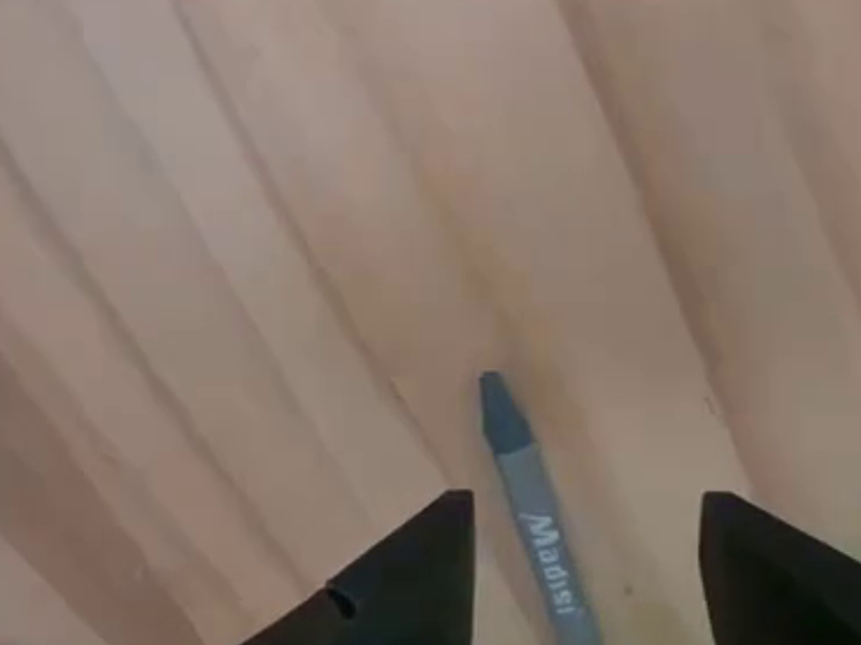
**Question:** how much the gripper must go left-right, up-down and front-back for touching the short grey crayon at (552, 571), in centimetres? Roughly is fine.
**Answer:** Left 0 centimeters, down 3 centimeters, forward 3 centimeters

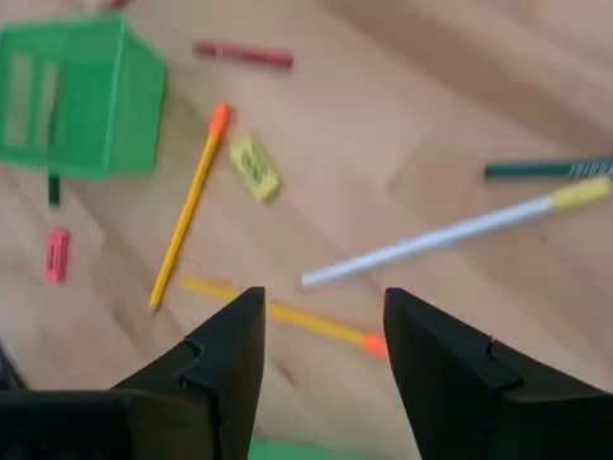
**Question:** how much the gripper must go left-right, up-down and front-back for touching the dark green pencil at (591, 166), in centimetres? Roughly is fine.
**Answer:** Right 14 centimeters, up 2 centimeters, forward 10 centimeters

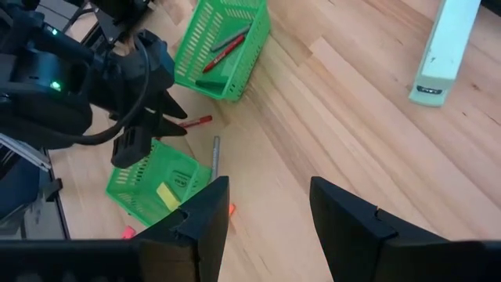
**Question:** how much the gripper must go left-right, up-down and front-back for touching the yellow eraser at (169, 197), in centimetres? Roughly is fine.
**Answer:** Left 13 centimeters, down 17 centimeters, forward 25 centimeters

